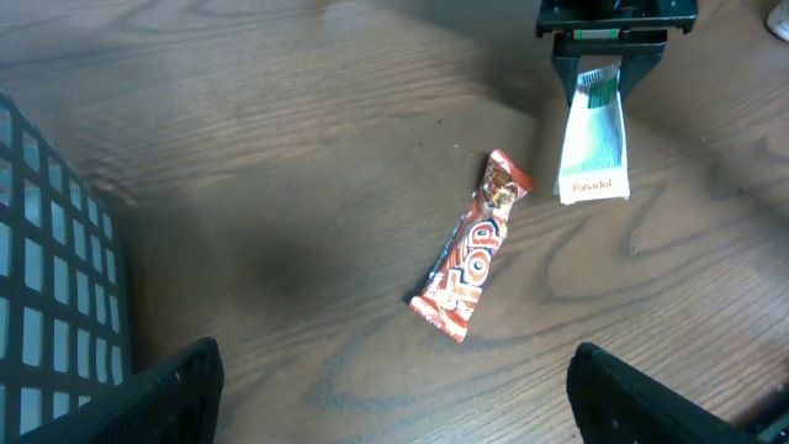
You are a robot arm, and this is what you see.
Relative to my fingers, the grey basket at [64, 318] is on my left.
The grey basket at [64, 318] lies ahead of the gripper tips, along the gripper axis, by 93 millimetres.
The distance from the fingertips to the red snack packet at [445, 301] is 251 millimetres.
